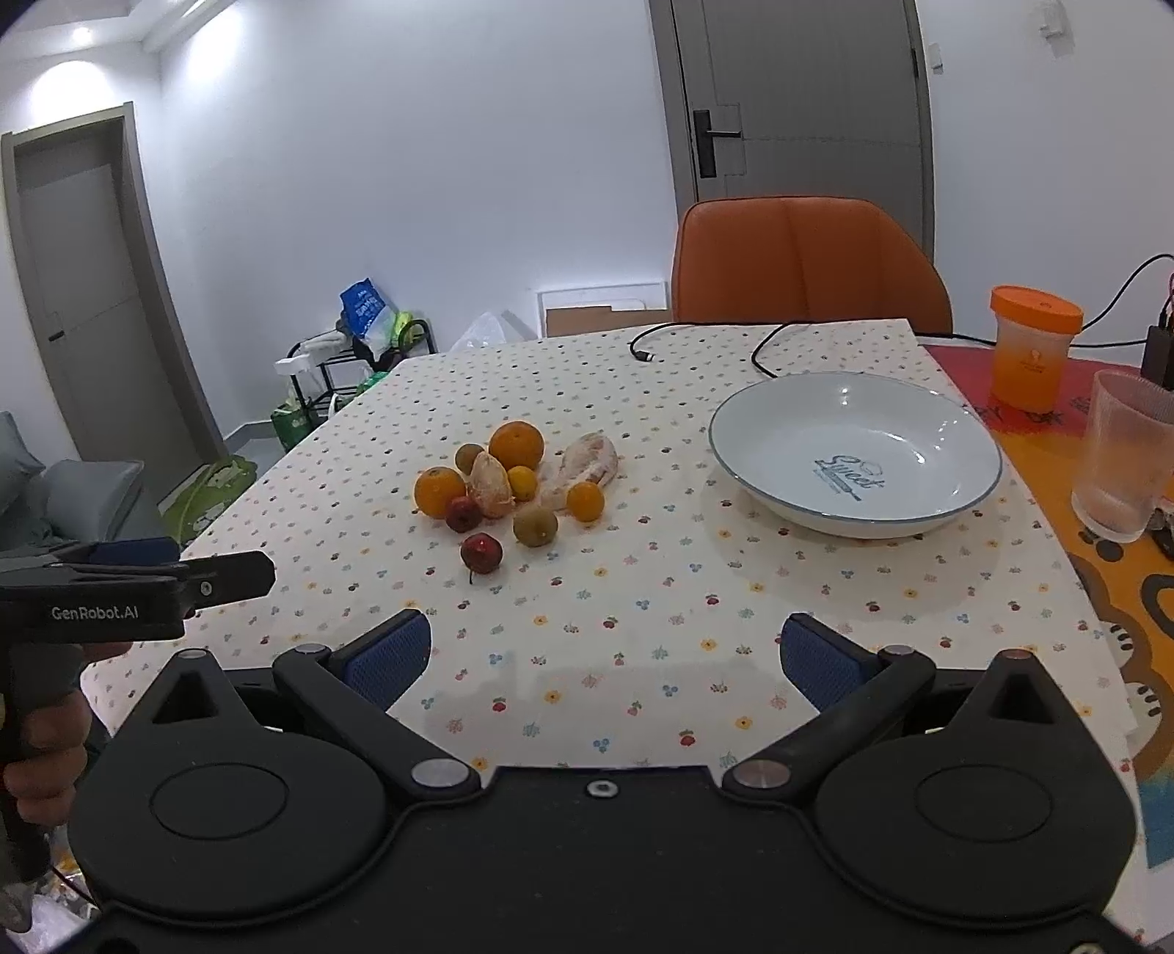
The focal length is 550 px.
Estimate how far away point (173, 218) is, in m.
1.859
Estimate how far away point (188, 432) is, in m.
2.276
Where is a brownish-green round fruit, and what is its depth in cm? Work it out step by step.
Location: (536, 525)
Endpoints: (513, 531), (557, 522)
Size in pixels = sqrt((557 - 513)^2 + (531 - 522)^2) = 45 px
Physical size ≈ 2.8 cm
Depth = focal length * physical size / size in pixels = 550 * 2.8 / 45 = 34.2 cm
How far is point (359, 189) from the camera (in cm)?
176.2
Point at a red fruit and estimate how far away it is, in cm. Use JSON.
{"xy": [462, 514], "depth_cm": 36.6}
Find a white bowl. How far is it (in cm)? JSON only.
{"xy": [845, 455], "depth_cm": 38.0}
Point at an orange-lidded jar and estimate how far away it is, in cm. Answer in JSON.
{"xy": [1037, 323], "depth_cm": 36.3}
